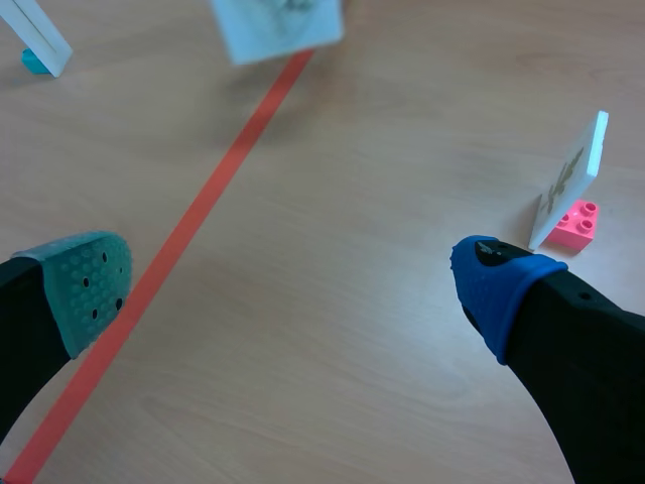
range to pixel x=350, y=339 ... 29.0 cm
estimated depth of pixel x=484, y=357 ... 27.6 cm
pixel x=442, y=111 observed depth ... 38.8 cm
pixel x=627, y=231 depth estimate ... 31.2 cm
